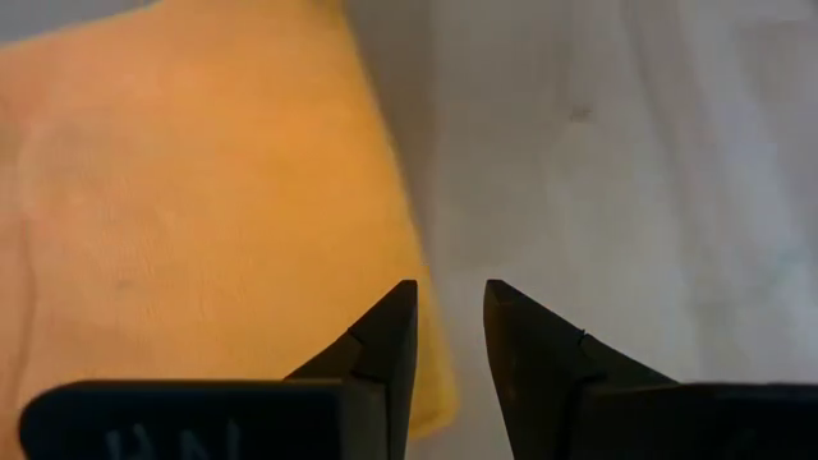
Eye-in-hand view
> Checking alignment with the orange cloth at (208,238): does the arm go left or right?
Left.
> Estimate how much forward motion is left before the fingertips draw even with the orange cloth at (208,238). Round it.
Approx. 6 centimetres.
